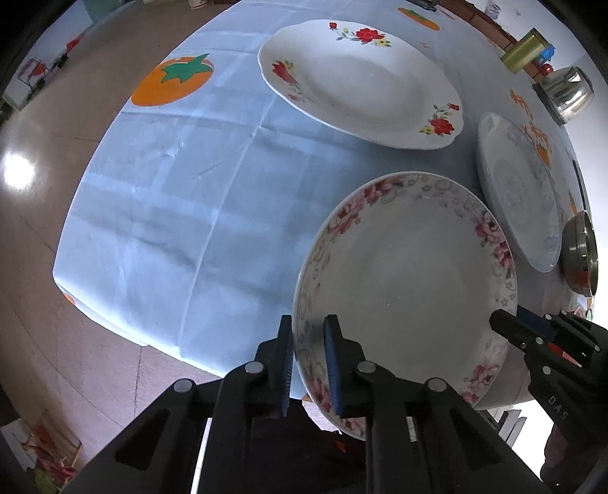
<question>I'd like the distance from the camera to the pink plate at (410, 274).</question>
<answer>Around 0.149 m.</answer>
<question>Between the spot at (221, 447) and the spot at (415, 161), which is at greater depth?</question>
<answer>The spot at (415, 161).</answer>
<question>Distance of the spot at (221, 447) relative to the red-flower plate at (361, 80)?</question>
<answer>Around 0.257 m.</answer>
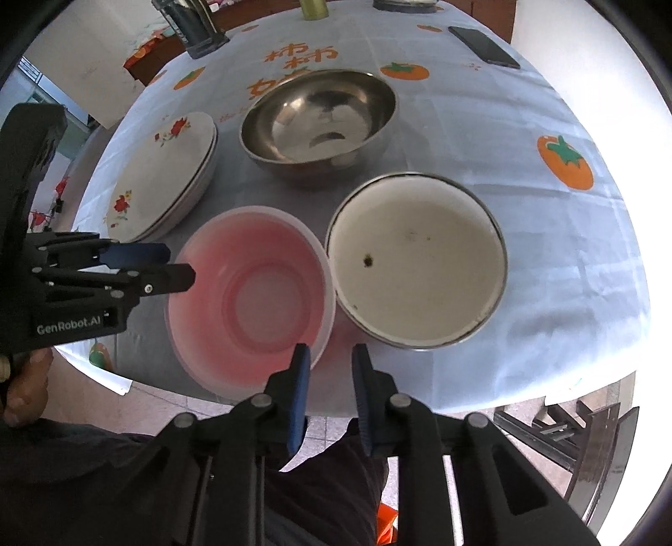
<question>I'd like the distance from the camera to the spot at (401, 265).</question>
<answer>Around 0.182 m.</answer>
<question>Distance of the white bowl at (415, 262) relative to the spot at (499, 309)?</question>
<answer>Around 0.074 m.</answer>
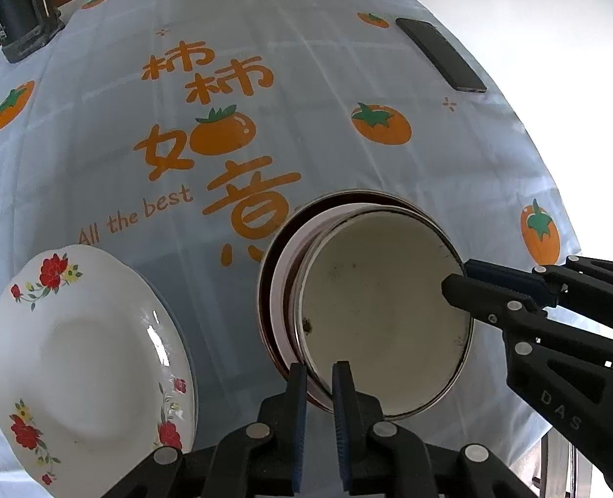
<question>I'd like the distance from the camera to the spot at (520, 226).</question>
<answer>Around 0.276 m.</answer>
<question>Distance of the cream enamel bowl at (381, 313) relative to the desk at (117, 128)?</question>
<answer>Around 0.277 m.</answer>
